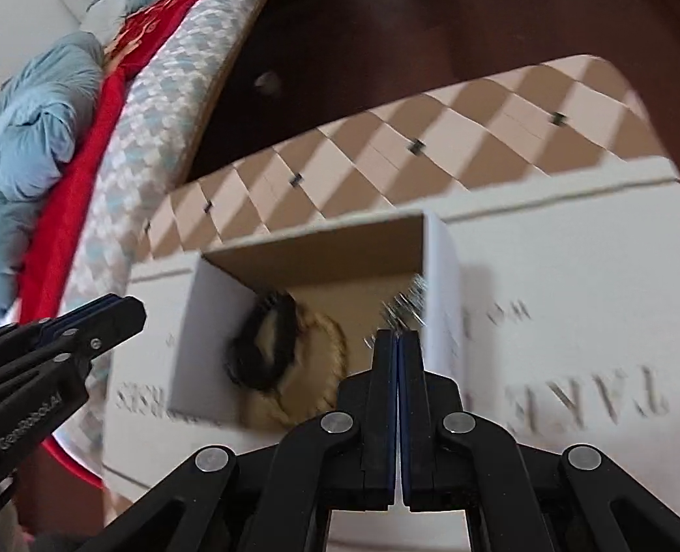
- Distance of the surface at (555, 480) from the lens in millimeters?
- 62 mm
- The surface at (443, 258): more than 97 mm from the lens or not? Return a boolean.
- true
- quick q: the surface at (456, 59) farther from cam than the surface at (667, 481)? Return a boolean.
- true
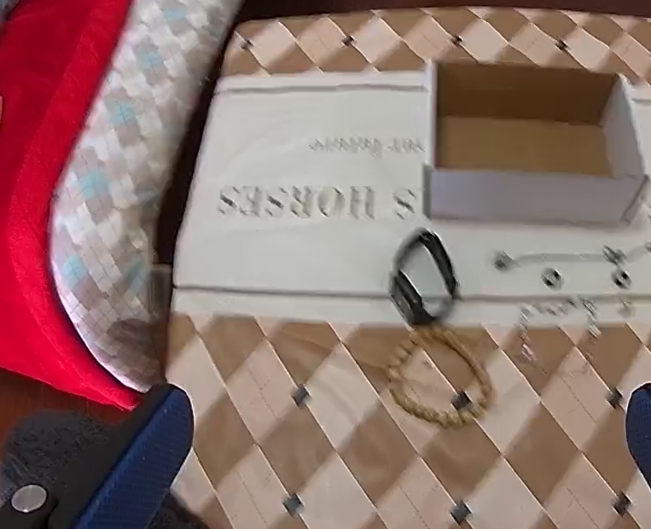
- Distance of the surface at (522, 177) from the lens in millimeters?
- 367 mm
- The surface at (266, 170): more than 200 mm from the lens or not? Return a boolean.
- true
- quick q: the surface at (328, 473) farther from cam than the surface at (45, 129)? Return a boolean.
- false
